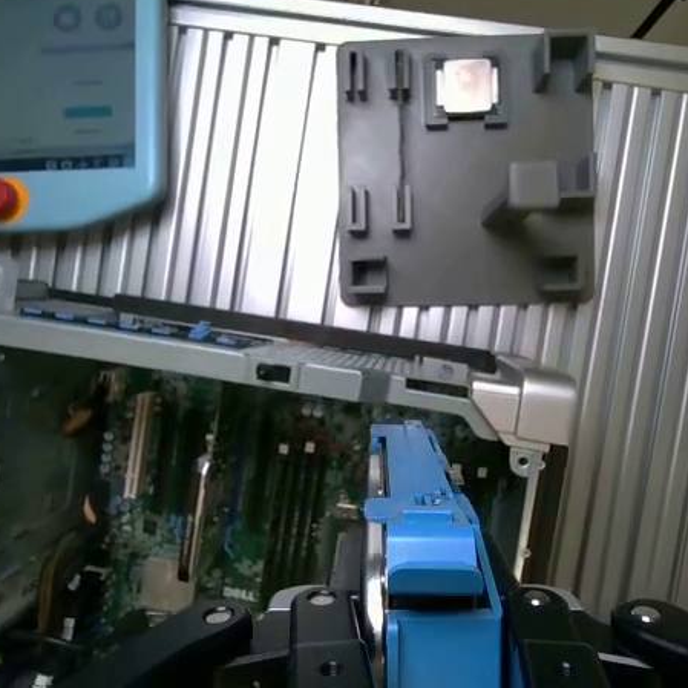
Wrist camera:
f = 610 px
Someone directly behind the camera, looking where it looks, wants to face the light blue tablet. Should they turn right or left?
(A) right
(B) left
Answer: (B) left
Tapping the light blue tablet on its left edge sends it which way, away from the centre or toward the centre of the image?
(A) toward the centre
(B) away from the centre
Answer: (A) toward the centre
